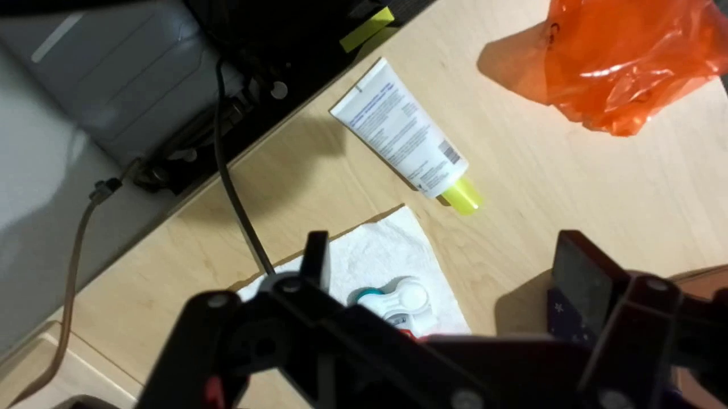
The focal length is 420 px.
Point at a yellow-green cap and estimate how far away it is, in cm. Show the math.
Pixel: (461, 195)
Edges: (453, 207), (474, 188)
Apparent size = sqrt((474 - 453)^2 + (207 - 188)^2) = 28 px
Physical size ≈ 2.1 cm
Depth = focal length * physical size / apparent size = 420 * 2.1 / 28 = 31.5 cm
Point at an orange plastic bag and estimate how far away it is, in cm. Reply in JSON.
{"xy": [617, 54], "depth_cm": 25.6}
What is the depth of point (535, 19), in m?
0.281
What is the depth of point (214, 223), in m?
0.341
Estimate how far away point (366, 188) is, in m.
0.330
